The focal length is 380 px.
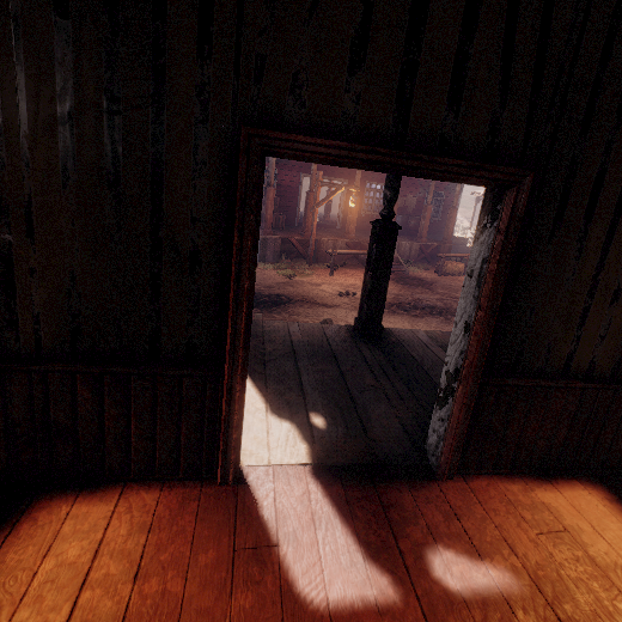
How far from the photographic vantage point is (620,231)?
261 cm

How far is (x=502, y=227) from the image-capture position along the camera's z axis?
2392 mm

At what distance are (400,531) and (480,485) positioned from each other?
88 cm

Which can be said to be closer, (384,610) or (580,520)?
(384,610)

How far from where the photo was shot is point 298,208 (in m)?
16.6

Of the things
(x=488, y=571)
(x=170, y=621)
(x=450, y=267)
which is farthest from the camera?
(x=450, y=267)

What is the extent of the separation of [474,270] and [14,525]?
324 cm

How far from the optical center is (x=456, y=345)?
287cm

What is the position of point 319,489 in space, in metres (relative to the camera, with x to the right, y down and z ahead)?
(0.07, 1.26, 2.80)

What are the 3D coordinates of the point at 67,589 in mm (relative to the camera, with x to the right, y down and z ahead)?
(-1201, 1369, 2028)

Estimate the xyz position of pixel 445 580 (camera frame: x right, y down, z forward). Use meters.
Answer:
(0.77, 1.53, 2.28)

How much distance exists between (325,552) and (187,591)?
30.6 inches

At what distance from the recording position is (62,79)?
6.16ft

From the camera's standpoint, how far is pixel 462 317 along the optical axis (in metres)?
2.81

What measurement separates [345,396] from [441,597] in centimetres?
195

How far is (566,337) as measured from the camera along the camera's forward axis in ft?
9.34

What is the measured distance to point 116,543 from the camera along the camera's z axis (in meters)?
2.27

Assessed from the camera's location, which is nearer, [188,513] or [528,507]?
[188,513]

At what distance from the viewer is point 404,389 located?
428 cm

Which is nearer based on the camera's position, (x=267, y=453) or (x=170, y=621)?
(x=170, y=621)

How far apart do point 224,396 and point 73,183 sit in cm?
150

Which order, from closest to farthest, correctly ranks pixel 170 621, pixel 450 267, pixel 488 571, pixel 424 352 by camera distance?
pixel 170 621 < pixel 488 571 < pixel 424 352 < pixel 450 267

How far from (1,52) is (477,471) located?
401 centimetres
